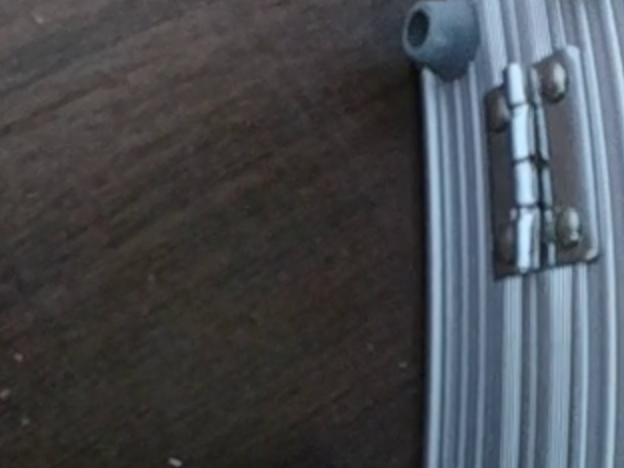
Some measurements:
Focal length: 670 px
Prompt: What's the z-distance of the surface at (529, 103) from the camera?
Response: roughly 3.8 in

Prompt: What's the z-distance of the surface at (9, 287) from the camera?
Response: roughly 3.7 in

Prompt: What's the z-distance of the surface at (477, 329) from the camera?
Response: roughly 4.1 in

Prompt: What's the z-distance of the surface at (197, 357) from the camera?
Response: roughly 4.1 in

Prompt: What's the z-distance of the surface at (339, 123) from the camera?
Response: roughly 4.9 in

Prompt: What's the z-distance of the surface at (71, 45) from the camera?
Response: roughly 4.2 in

